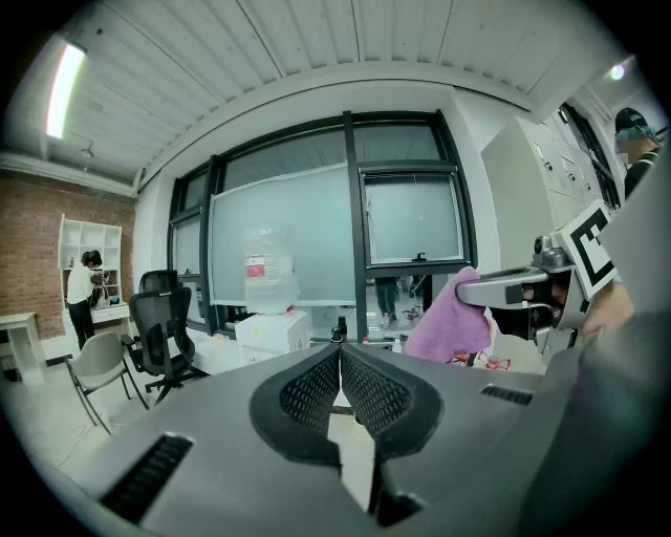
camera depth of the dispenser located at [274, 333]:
0.64 m
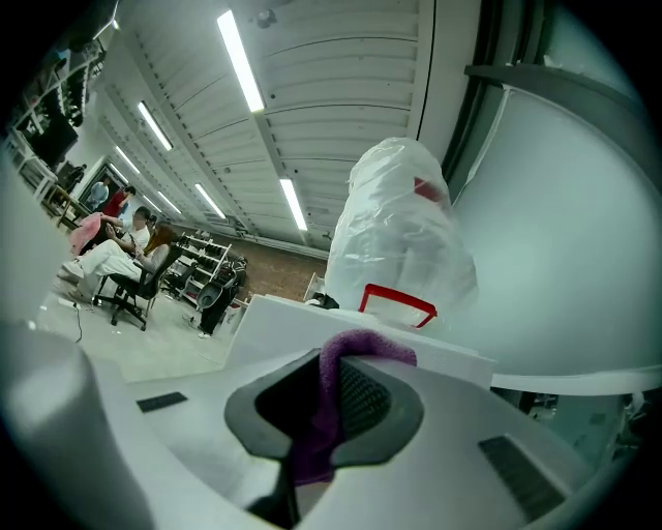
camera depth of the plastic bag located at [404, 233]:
0.20 m
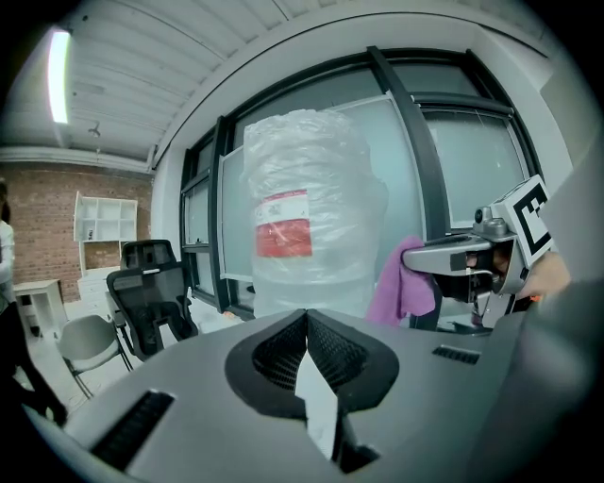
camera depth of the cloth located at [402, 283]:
0.15 m
